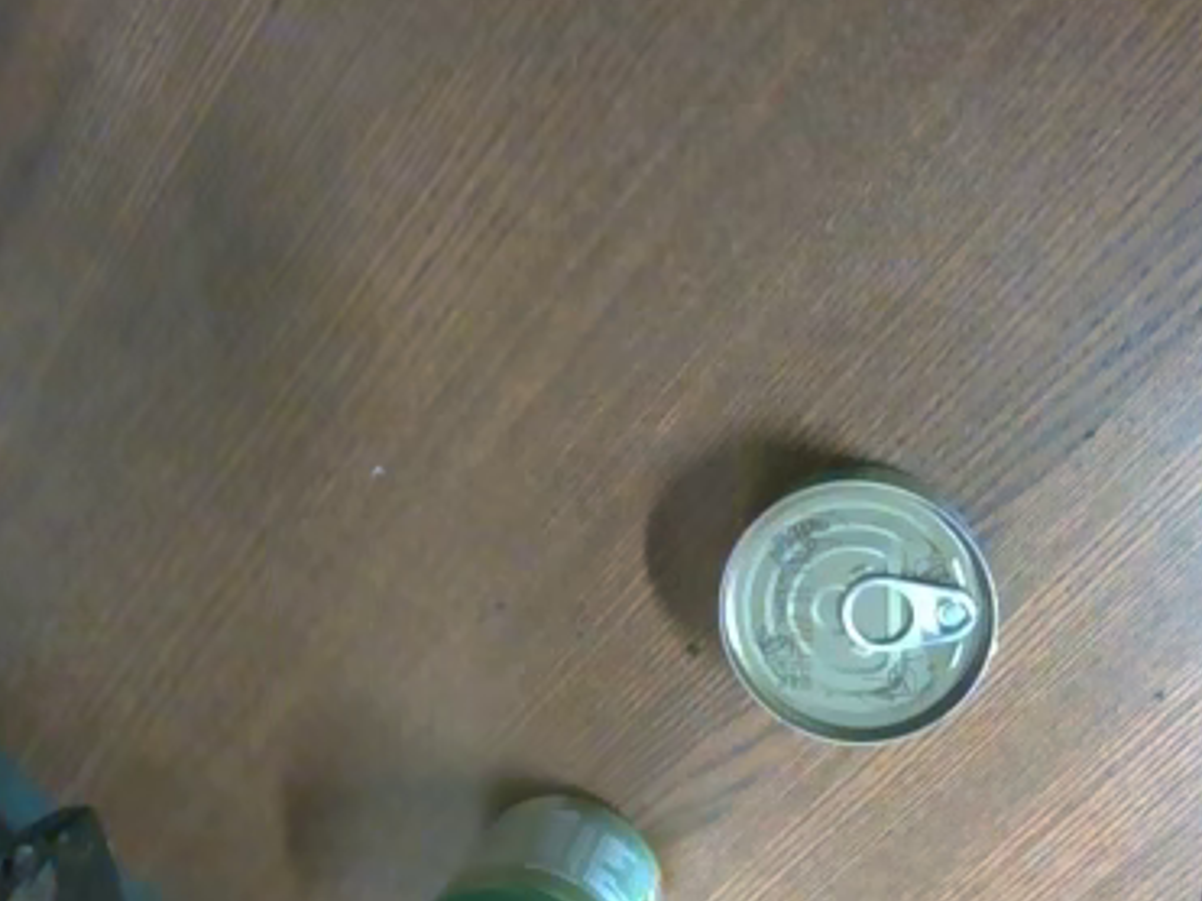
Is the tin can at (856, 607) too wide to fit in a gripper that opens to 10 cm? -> no
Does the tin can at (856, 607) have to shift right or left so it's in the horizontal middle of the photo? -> left
